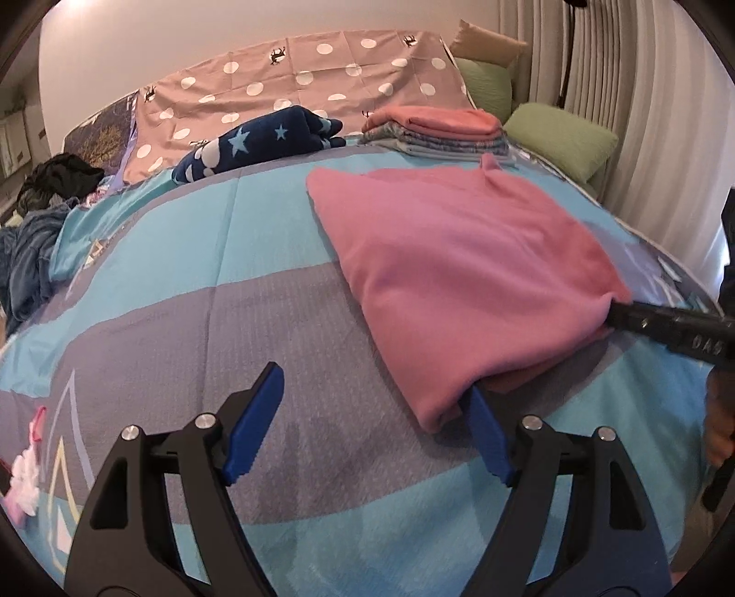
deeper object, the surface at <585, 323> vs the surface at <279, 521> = The surface at <585, 323>.
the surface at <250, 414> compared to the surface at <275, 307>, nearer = The surface at <250, 414>.
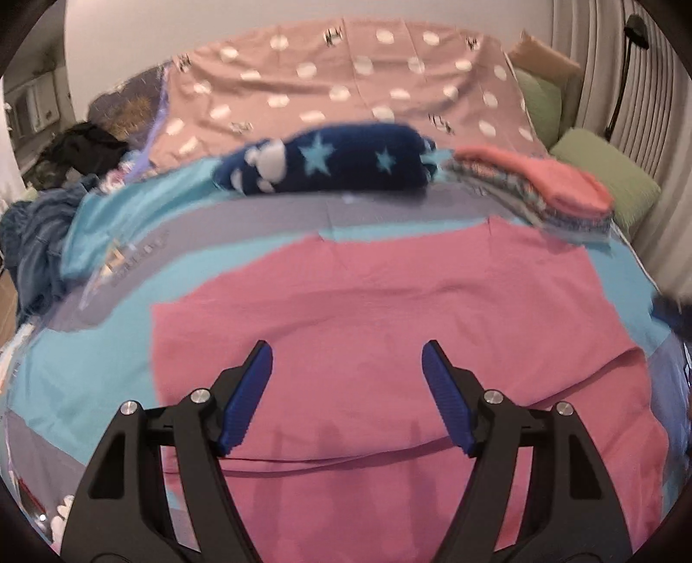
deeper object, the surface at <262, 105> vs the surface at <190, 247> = The surface at <262, 105>.
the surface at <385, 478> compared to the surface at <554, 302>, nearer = The surface at <385, 478>.
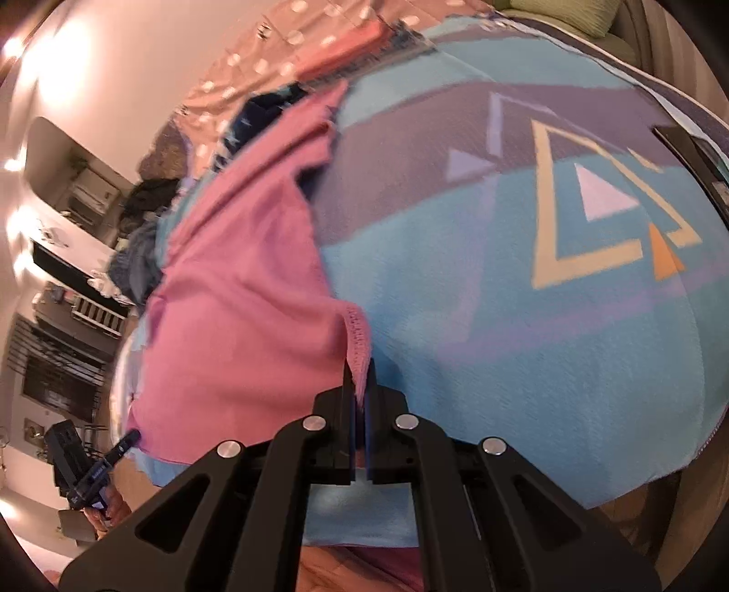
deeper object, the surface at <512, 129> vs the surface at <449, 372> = The surface at <512, 129>.
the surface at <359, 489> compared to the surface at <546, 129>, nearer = The surface at <359, 489>.
